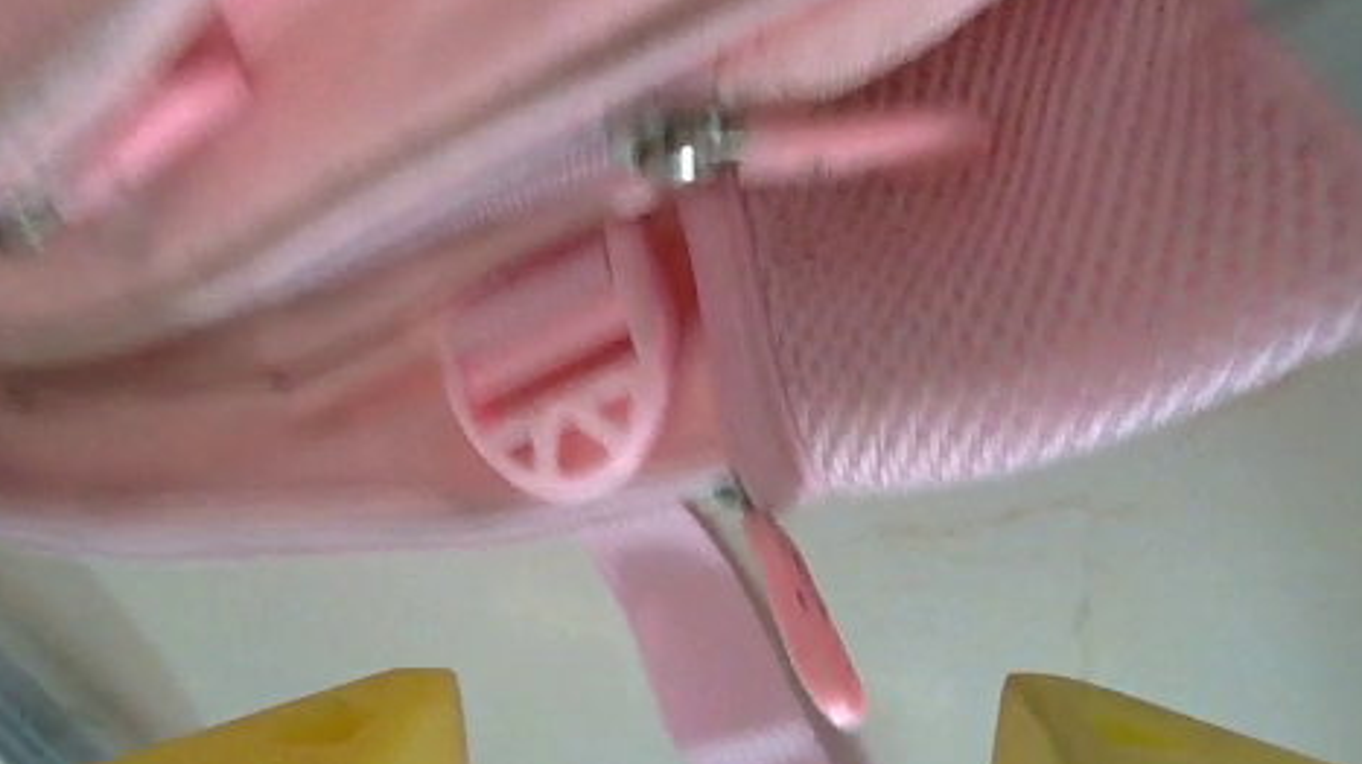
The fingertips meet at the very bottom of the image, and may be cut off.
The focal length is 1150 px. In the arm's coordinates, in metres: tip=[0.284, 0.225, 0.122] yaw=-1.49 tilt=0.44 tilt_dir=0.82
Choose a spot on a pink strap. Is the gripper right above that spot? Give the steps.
Pink strap: at (742, 727)
Spot straight below the gripper: (921, 429)
Offset right in the picture ≈ -0.031 m
Offset up in the picture ≈ -0.060 m
Picture right, in the arm's axes = (cos(yaw), sin(yaw)) = (cos(-1.49), sin(-1.49)) = (0.081, -0.997)
Picture up, in the arm's axes = (-sin(yaw), cos(yaw)) = (0.997, 0.081)
Move = offset right * picture right + offset up * picture up = -0.031 * (0.081, -0.997) + (-0.060) * (0.997, 0.081) = (-0.062, 0.026) m
New position = tip + move = (0.284, 0.225) + (-0.062, 0.026) = (0.222, 0.251) m
Length of the move = sqrt((-0.062)^2 + 0.026^2) = 0.067 m
Lined up (within 0.02 m)? 0.067 >= 0.02, so no
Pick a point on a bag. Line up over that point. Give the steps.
Bag: at (640, 86)
Spot straight below the gripper: (921, 429)
Offset right in the picture ≈ -0.024 m
Offset up in the picture ≈ 0.054 m
Picture right, in the arm's axes = (cos(yaw), sin(yaw)) = (cos(-1.49), sin(-1.49)) = (0.081, -0.997)
Picture up, in the arm's axes = (-sin(yaw), cos(yaw)) = (0.997, 0.081)
Move = offset right * picture right + offset up * picture up = -0.024 * (0.081, -0.997) + 0.054 * (0.997, 0.081) = (0.052, 0.028) m
New position = tip + move = (0.284, 0.225) + (0.052, 0.028) = (0.336, 0.253) m
Length of the move = sqrt(0.052^2 + 0.028^2) = 0.059 m
Lined up before the move (within 0.02 m)? 0.059 >= 0.02, so no
